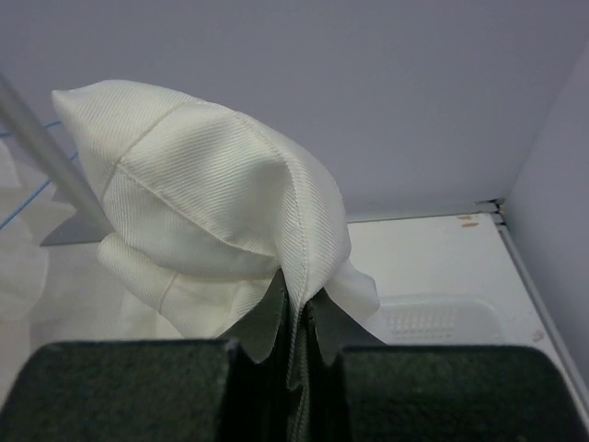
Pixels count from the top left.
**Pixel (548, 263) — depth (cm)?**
Roughly 59.9 cm from the viewpoint.

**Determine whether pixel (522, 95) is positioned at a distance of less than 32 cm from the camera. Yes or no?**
no

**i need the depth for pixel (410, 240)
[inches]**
Roughly 26.3 in.

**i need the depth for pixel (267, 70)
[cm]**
Estimated at 51.1 cm.

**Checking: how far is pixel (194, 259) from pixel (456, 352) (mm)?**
I get 116 mm.

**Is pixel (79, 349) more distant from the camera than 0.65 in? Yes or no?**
yes

